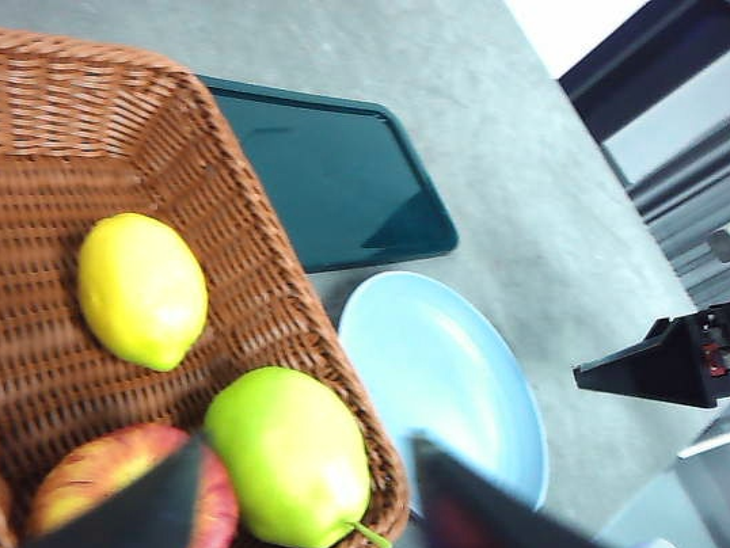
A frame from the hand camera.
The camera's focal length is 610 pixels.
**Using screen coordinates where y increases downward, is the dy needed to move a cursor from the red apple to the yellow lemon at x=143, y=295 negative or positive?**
Negative.

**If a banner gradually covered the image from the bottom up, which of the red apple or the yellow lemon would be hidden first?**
The red apple.

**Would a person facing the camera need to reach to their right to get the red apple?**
Yes.

